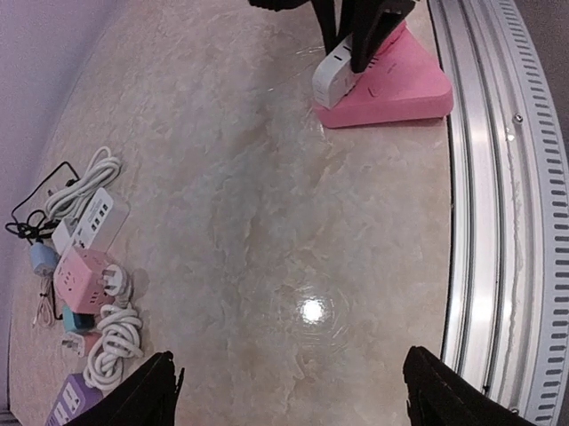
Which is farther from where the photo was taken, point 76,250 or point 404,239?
point 76,250

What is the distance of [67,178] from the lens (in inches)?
17.89

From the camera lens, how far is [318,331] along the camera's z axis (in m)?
0.26

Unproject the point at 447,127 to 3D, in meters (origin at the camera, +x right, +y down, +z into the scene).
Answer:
(0.161, -0.086, 0.276)

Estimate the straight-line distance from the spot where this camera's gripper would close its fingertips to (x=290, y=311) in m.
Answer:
0.18

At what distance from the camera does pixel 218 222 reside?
32.4 centimetres

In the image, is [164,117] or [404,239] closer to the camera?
[404,239]

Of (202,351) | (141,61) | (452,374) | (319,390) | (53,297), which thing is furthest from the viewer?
(141,61)

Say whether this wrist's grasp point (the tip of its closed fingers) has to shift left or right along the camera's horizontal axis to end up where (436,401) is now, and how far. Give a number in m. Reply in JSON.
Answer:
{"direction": "right", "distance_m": 0.040}

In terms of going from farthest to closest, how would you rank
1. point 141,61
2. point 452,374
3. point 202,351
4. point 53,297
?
1. point 141,61
2. point 53,297
3. point 202,351
4. point 452,374

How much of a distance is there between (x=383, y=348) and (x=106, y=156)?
16.81 inches

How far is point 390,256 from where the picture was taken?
259 millimetres

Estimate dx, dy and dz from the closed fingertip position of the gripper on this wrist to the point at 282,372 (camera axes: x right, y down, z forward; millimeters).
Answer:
(-4, 93, 166)

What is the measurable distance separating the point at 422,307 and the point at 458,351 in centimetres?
5.0

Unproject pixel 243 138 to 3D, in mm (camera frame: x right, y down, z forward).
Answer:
(-48, -84, 345)

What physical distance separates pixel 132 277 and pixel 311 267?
0.22 meters

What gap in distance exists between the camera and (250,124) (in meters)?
0.35

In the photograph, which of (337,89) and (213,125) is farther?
(213,125)

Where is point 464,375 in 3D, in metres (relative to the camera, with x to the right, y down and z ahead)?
(0.149, 0.135, 0.207)

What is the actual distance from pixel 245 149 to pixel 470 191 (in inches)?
9.22

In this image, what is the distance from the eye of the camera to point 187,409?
0.906 feet

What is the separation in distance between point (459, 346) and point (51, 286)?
54.7 centimetres

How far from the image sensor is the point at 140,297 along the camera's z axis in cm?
33.1

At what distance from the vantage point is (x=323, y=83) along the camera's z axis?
0.765ft

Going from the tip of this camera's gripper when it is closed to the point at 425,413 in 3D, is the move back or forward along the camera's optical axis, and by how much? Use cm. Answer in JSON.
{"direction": "back", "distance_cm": 1.7}

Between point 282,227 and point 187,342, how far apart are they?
156mm

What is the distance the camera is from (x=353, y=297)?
10.23 inches
